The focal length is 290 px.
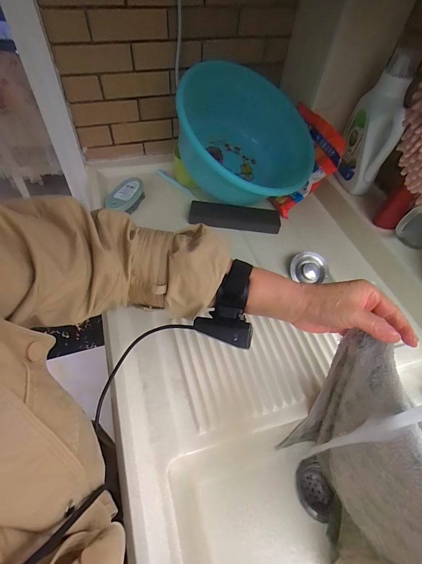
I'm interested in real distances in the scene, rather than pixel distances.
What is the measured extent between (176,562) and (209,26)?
3.017 ft

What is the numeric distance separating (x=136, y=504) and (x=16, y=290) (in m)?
0.293

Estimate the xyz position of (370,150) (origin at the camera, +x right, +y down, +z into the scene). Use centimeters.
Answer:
(33.0, -27.2, 60.8)

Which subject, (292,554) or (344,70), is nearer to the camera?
(292,554)

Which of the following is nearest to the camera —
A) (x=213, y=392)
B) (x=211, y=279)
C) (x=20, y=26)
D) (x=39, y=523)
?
(x=39, y=523)

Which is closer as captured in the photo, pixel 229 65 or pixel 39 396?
pixel 39 396

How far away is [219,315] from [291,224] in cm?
40.7

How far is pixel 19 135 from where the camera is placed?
1413mm

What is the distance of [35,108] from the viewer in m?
1.334

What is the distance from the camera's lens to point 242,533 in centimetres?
50.2

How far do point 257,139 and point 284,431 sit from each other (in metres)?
0.635

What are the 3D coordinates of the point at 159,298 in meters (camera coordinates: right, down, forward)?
(-0.059, 0.019, 0.335)

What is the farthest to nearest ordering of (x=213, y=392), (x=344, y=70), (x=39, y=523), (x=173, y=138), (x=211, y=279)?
(x=173, y=138), (x=344, y=70), (x=213, y=392), (x=211, y=279), (x=39, y=523)

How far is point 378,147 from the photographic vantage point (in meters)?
0.596

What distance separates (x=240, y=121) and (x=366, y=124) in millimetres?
273

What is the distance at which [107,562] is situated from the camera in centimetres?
22.0

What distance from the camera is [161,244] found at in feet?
1.094

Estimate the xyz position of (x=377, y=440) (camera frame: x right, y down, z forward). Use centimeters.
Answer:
(18.4, 17.4, 32.3)

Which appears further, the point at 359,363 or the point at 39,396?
the point at 359,363

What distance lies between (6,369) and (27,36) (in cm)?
65.2

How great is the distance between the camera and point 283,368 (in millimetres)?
475

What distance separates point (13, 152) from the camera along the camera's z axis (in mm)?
1496

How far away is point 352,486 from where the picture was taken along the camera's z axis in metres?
0.419
